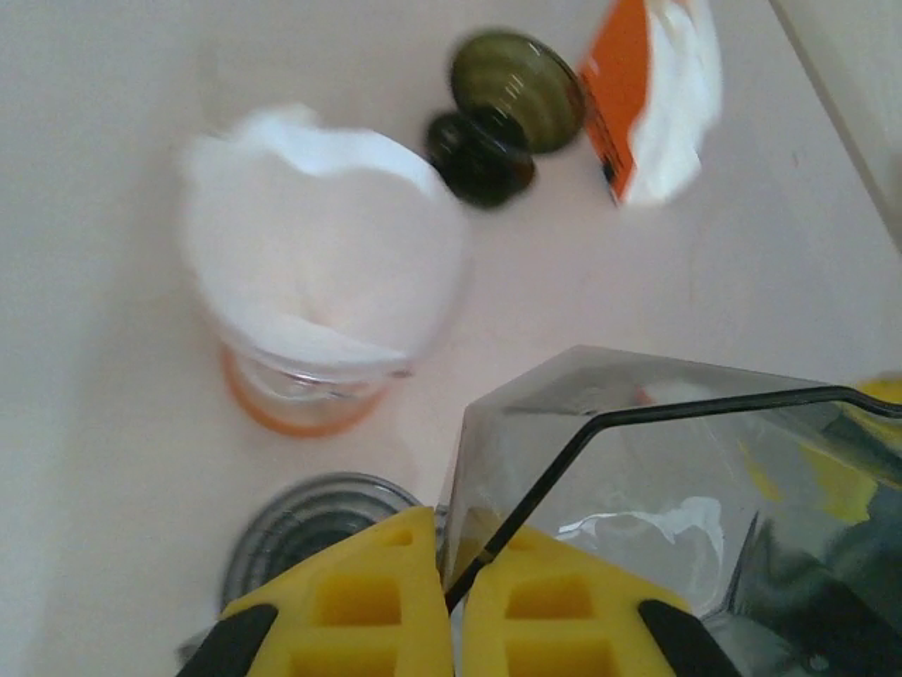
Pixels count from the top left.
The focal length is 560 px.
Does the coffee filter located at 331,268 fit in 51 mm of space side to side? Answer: No.
